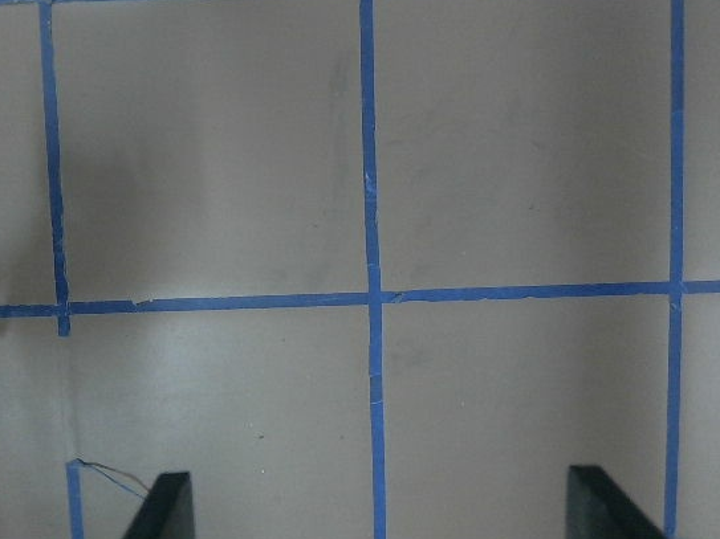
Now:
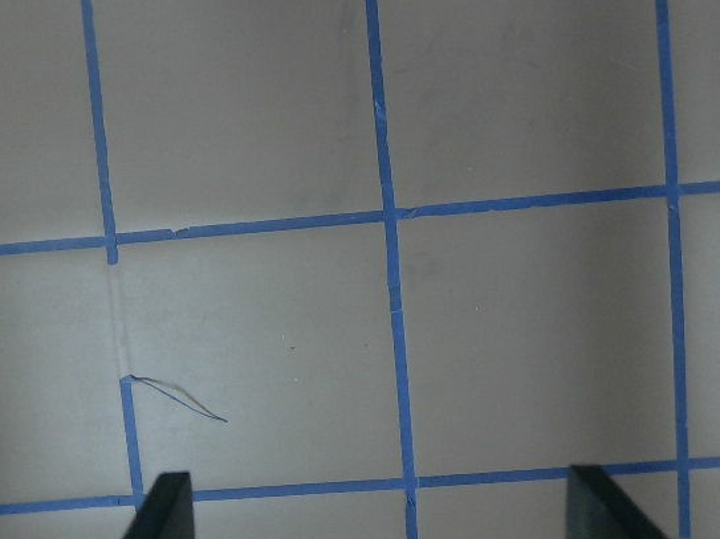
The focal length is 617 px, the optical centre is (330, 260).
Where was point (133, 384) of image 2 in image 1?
[81, 470]
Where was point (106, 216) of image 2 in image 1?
[59, 283]
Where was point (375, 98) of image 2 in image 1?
[366, 171]
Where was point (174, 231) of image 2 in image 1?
[135, 303]
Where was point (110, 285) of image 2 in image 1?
[59, 359]
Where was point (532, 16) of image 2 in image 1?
[540, 93]
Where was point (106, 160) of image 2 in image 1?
[61, 221]
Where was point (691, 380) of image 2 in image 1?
[683, 487]
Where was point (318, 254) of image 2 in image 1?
[295, 337]
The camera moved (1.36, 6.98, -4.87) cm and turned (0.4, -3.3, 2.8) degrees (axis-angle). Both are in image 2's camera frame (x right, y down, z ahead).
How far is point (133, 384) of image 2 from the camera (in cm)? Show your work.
In image 1: (81, 470)
Lens distortion: small
Corrected for the turn = (81, 470) rotated by (-0.4, 3.3, -2.8) degrees = (131, 481)
Parallax in y = 481 - 384 = 97 px
Pixels from centre = 481 - 260 = 221 px
Depth = (focal length * move down - pixels from centre * move ahead) / parallax = (617 * 6.98 - 221 * (-4.87)) / 97 = (4306.66 - (-1076.27)) / 97 = 5382.93 / 97 = 55.5 cm
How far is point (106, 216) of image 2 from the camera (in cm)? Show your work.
In image 1: (59, 283)
Lens distortion: small
Corrected for the turn = (59, 283) rotated by (-0.4, 3.3, -2.8) degrees = (102, 299)
Parallax in y = 299 - 216 = 83 px
Pixels from centre = 299 - 260 = 39 px
Depth = (focal length * move down - pixels from centre * move ahead) / parallax = (617 * 6.98 - 39 * (-4.87)) / 83 = (4306.66 - (-189.93)) / 83 = 4496.59 / 83 = 54.2 cm
